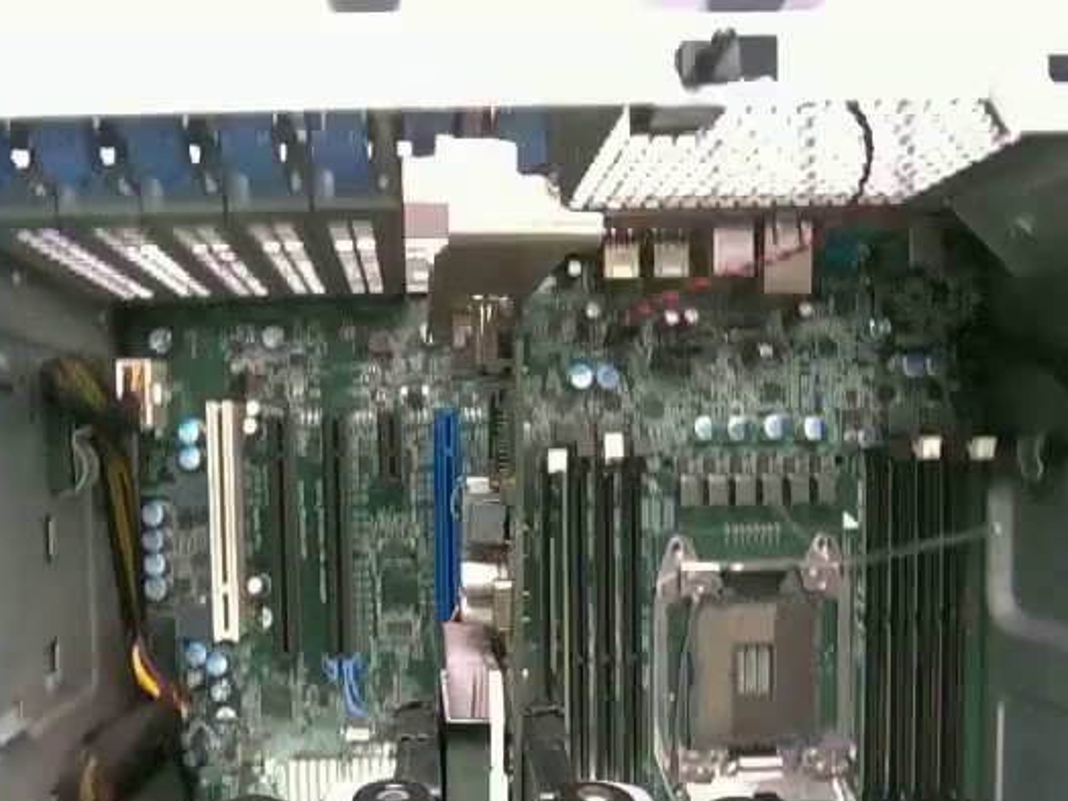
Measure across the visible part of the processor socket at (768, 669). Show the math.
Actual span ≈ 8.0 cm
Opposite edges: (653, 669), (857, 669)
Span in the image = 857 - 653 = 204 px
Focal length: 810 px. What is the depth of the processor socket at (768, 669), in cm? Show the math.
Depth = focal length × actual span / span in the image = 810 × 8.0 / 204 = 31.8 cm
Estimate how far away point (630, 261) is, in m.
0.285
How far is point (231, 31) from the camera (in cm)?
14.8
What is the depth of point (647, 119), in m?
0.168
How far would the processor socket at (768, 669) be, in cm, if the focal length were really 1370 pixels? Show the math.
Depth = focal length × actual span / span in the image = 1370 × 8.0 / 204 = 53.7 cm
